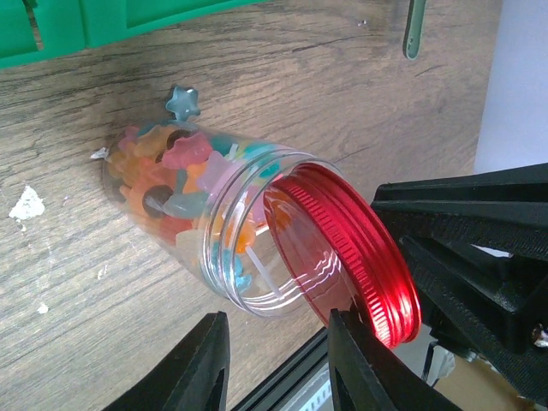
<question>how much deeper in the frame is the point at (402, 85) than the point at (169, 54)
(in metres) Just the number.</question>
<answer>0.171</answer>
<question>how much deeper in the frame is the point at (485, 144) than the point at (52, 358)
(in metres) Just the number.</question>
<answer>0.420</answer>
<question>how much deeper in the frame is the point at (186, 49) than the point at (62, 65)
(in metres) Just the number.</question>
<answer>0.037</answer>
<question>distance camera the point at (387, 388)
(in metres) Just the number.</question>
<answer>0.054</answer>
